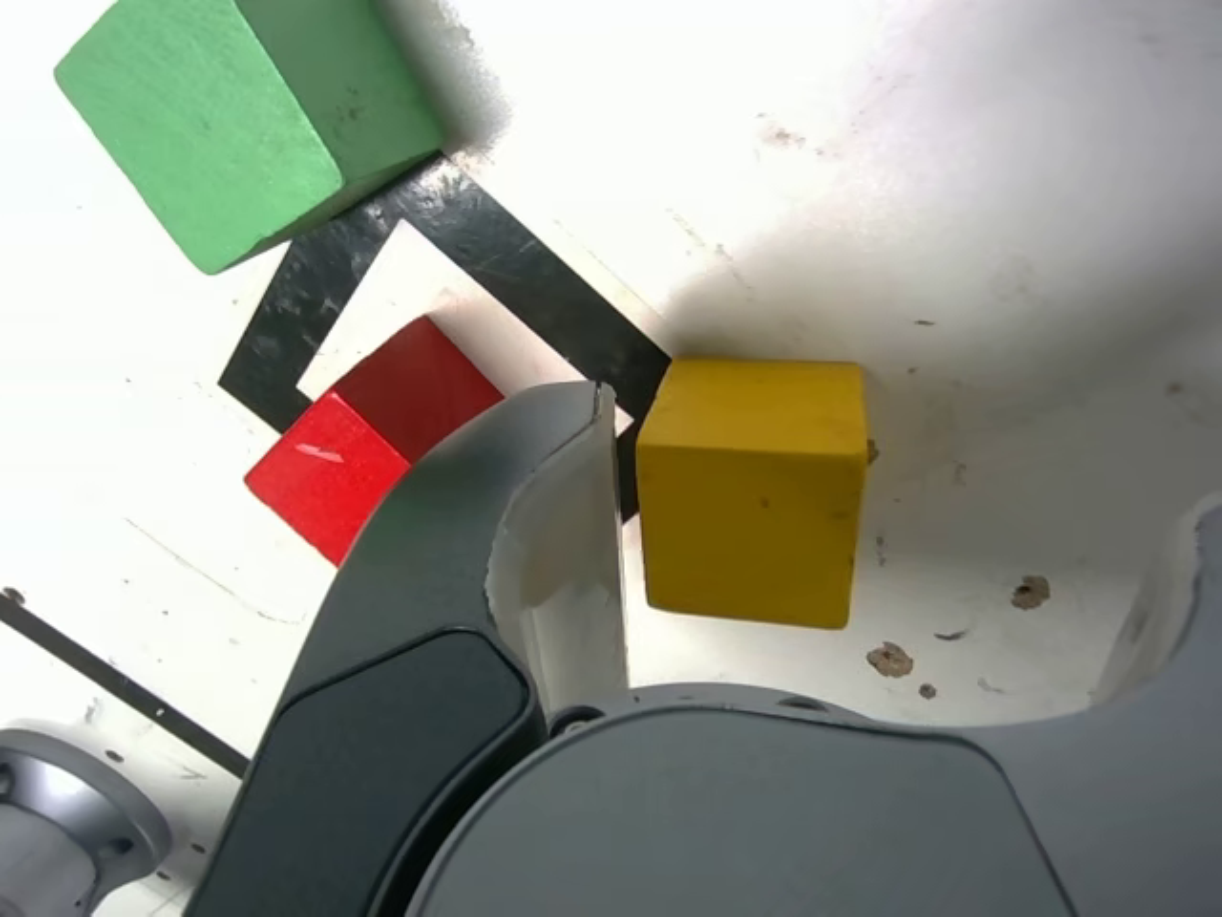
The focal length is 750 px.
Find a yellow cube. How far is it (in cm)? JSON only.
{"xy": [751, 491], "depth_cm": 13.3}
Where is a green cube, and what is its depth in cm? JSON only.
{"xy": [233, 111], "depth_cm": 12.0}
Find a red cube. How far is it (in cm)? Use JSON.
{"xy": [367, 459], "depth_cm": 15.2}
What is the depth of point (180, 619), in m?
0.272
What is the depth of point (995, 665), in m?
0.190
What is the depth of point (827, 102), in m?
0.134
